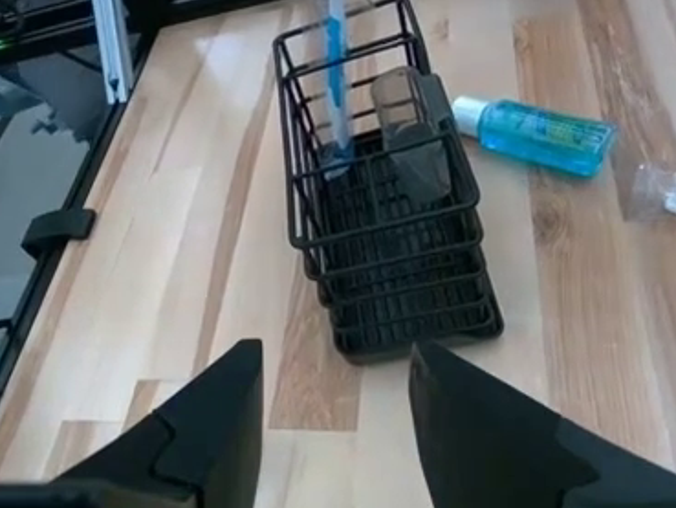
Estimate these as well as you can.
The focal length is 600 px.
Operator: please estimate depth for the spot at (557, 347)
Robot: 0.288 m
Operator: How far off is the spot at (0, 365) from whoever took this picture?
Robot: 0.369 m
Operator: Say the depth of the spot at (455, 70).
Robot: 0.423 m
